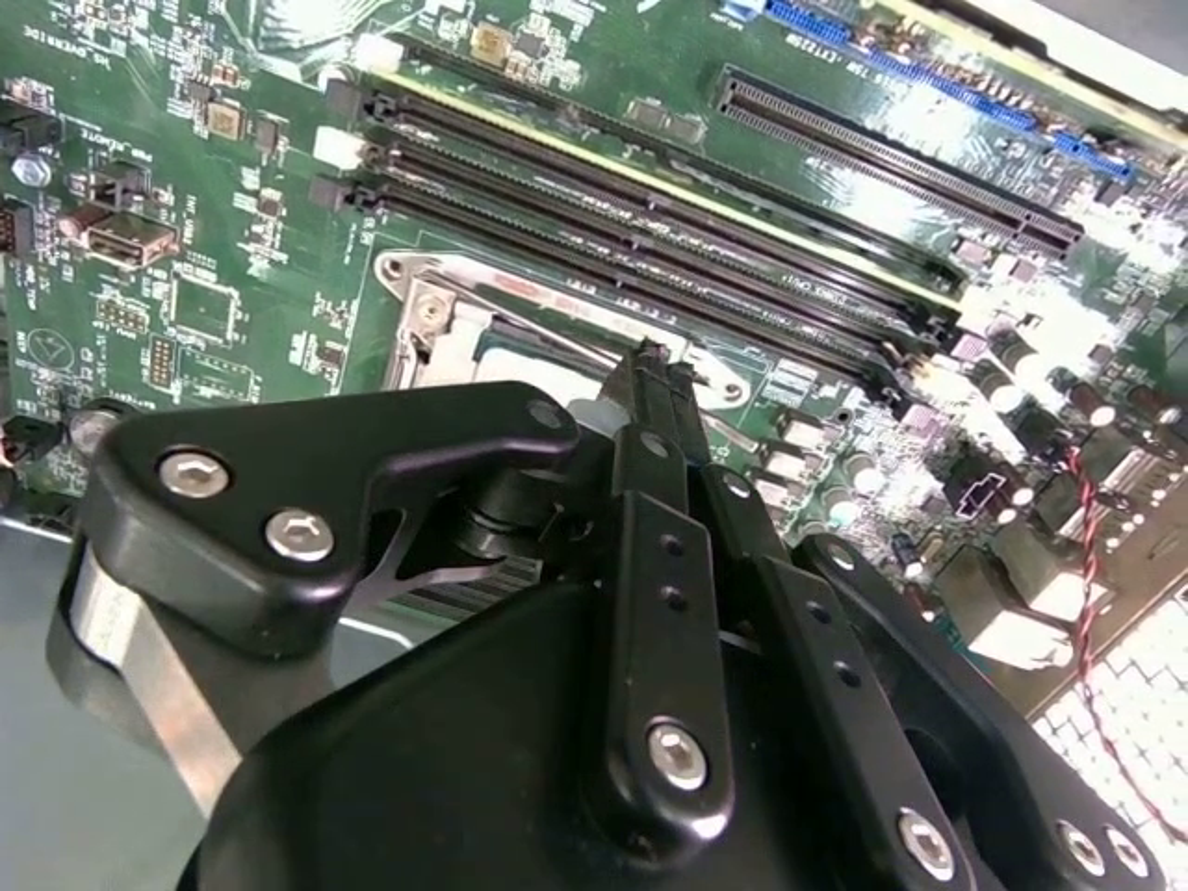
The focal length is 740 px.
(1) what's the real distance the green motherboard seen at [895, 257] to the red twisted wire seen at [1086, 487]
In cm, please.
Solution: About 7.5 centimeters
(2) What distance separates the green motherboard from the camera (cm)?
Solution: About 17.7 centimeters
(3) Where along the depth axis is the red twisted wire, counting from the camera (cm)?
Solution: About 18.1 centimeters
